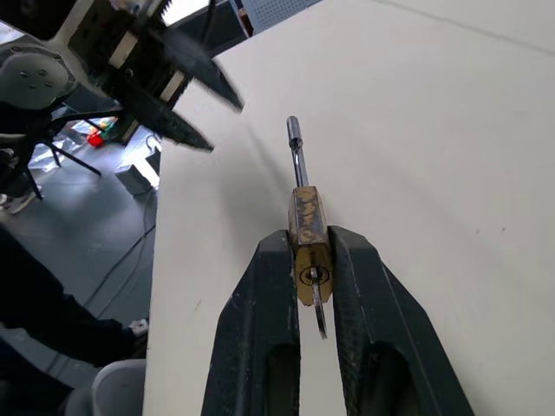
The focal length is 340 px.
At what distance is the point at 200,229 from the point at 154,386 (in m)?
0.13

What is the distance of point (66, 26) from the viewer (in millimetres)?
169

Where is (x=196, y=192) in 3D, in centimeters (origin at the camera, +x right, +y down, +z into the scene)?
(-7.6, -1.5, 33.7)

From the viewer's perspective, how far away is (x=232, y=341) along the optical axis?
6.1 cm

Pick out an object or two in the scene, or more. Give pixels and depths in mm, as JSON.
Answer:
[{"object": "thin silvery key", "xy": [320, 315], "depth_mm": 92}, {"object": "brass padlock", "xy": [308, 217], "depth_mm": 96}]

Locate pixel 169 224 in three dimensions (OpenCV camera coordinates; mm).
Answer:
(-97, 16, 319)

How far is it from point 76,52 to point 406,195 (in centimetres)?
21.6

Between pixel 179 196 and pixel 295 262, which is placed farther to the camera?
pixel 179 196

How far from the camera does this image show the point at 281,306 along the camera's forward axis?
0.211 ft

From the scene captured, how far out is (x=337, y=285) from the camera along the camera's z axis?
3.22 inches

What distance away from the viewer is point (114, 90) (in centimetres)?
19.7

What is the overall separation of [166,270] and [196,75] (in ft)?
0.54

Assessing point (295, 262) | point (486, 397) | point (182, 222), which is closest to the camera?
point (295, 262)

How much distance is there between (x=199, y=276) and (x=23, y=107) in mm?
179

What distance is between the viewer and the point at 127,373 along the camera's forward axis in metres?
0.35

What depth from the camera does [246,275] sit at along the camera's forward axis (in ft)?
0.24

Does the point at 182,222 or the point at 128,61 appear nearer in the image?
the point at 128,61

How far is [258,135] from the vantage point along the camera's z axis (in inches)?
14.29
